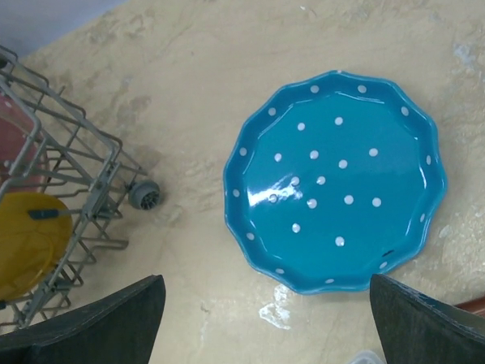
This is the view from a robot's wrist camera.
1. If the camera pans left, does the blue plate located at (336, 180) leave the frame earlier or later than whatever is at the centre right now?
Earlier.
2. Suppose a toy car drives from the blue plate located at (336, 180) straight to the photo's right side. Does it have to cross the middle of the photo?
No.
